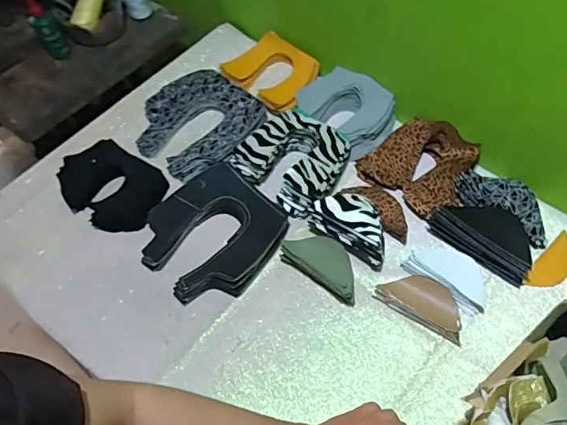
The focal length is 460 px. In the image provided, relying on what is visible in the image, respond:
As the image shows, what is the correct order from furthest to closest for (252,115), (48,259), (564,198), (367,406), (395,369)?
(252,115) > (48,259) > (564,198) > (395,369) > (367,406)

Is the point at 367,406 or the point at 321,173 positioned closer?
the point at 367,406

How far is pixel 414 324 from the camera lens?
1.923ft

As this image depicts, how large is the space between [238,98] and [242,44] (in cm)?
17.4

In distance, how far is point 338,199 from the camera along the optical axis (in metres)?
0.636

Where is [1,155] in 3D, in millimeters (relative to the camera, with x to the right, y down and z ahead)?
(-890, -168, 1603)

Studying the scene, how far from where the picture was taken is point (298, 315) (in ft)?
2.014

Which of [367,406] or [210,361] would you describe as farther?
[210,361]

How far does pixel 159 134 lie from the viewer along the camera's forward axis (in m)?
0.813

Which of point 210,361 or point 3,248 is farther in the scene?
point 3,248

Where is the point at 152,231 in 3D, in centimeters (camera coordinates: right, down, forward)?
(-19.2, 3.2, 71.6)

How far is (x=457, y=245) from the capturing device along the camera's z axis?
0.625 meters

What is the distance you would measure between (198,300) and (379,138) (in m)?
0.376

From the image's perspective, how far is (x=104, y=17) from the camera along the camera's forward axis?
94.1 centimetres

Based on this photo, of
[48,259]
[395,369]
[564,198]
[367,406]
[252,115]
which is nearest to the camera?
[367,406]

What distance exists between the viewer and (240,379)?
0.577 m

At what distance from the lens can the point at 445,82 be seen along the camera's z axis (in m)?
0.680

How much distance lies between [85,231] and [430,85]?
0.563 m

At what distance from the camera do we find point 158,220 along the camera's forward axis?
71.4cm

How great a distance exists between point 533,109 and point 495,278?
0.751 feet

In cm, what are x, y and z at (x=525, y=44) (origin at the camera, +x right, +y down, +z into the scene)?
(29.9, -20.5, 57.6)

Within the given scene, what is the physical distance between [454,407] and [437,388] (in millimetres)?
29

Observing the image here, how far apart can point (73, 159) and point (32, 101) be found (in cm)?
21.1
